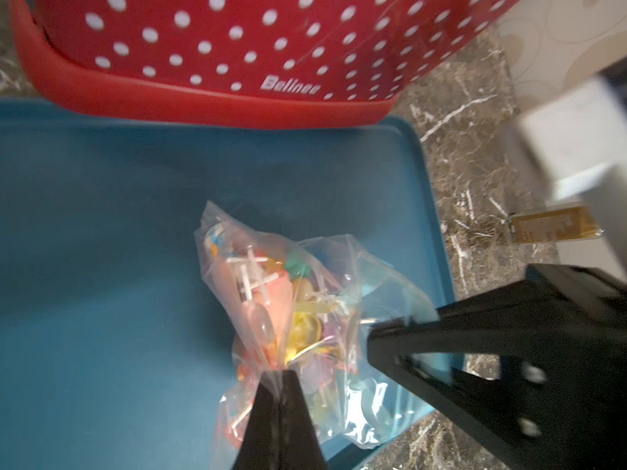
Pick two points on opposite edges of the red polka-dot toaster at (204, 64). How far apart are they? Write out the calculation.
Real span: about 25.3 cm
Endpoints: (21, 64), (439, 64)
Apparent span = 439 - 21 = 418 px
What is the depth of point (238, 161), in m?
0.196
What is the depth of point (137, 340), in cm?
15.3
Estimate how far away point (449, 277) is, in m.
0.284
